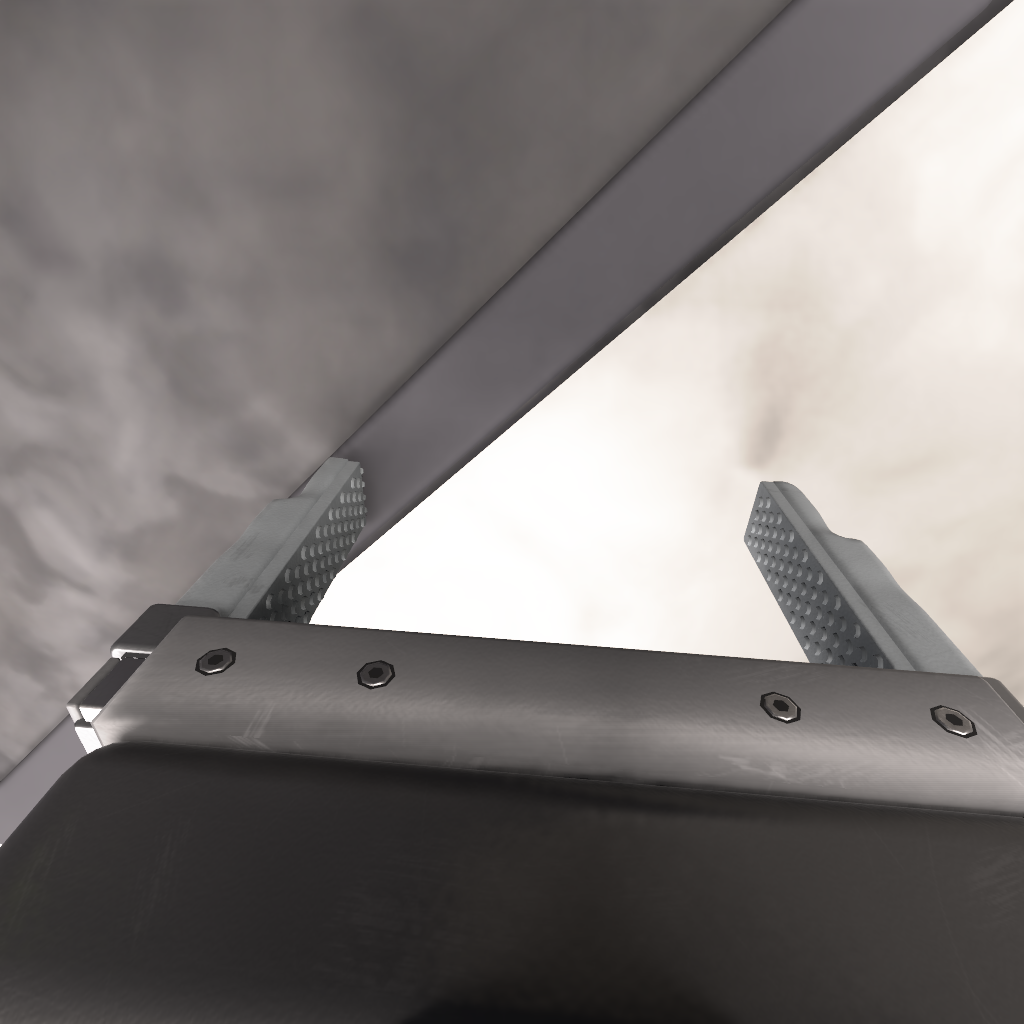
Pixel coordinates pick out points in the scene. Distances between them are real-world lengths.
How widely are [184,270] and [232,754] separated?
0.420ft

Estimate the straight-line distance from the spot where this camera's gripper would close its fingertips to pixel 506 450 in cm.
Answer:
2.5

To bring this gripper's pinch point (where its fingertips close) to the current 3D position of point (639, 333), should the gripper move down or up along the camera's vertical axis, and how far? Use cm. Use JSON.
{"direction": "up", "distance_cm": 4.6}

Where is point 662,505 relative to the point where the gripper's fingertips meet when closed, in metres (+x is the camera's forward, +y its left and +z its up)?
(0.019, -0.036, -0.002)

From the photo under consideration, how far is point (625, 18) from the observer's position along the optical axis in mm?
110

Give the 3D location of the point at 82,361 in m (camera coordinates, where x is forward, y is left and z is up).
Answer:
(0.153, 0.118, 0.041)

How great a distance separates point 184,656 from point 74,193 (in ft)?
0.419

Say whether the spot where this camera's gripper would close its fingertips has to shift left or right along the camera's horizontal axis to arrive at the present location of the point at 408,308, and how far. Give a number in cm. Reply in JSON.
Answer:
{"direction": "left", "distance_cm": 3.9}

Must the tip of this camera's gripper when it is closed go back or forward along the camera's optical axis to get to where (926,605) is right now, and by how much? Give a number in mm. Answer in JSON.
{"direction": "forward", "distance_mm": 30}

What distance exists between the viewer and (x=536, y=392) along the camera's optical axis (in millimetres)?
143

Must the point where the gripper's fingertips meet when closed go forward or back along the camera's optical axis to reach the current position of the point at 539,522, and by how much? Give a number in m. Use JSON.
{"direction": "forward", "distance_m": 0.025}

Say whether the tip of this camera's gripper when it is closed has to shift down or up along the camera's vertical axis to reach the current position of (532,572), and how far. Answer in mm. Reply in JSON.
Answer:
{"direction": "down", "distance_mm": 26}

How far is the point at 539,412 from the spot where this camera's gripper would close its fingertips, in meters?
0.027

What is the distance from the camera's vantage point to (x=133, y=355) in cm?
15.1

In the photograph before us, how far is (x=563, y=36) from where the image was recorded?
0.367ft

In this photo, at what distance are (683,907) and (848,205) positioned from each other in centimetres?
15.7

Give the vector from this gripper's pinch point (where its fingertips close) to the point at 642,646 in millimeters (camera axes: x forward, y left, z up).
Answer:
(49, -36, -55)

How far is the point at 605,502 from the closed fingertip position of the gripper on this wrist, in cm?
2.6

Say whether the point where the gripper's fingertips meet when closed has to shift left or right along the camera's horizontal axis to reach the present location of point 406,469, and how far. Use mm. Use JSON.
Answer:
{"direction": "left", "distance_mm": 43}

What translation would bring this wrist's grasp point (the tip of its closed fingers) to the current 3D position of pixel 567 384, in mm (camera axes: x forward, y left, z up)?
(1, -3, 33)
